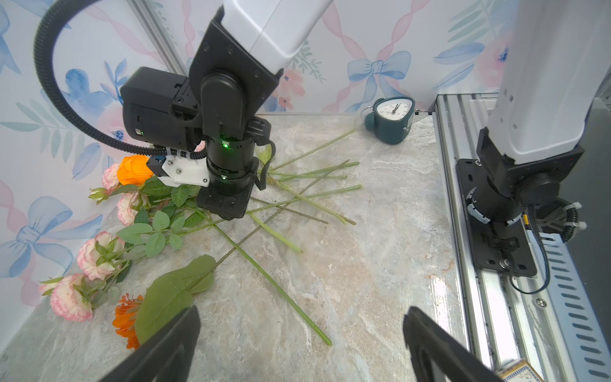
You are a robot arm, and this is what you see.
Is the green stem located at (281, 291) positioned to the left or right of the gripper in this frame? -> left
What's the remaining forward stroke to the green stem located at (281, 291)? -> 170 mm
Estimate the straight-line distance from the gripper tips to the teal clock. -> 430 mm
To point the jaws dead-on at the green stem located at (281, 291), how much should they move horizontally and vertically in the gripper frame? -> 31 mm left, 186 mm down
